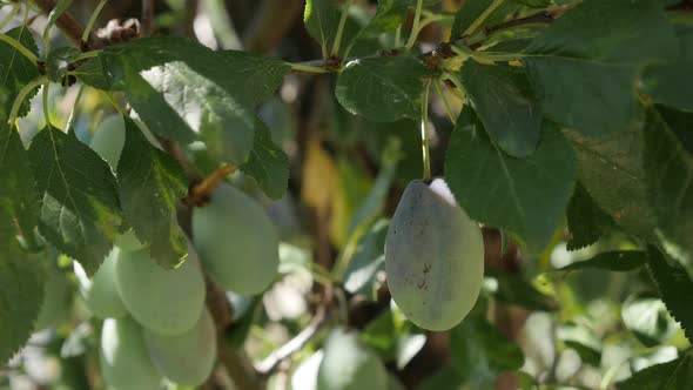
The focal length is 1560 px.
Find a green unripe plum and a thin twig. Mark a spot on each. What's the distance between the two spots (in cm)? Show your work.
Green unripe plum: at (434, 257), depth ≈ 44.7 cm
Thin twig: at (294, 343), depth ≈ 68.9 cm
Offset in the image plane ≈ 6.8 cm
Depth offset = 68.9 - 44.7 = 24.2 cm
Straight-line distance = √(offset in the image plane² + depth offset²) = √(6.8² + 24.2²) = 25.1 cm
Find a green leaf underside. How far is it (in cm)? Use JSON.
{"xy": [194, 91], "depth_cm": 42.9}
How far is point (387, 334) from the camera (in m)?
0.671
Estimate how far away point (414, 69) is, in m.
0.454
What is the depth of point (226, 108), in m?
0.425
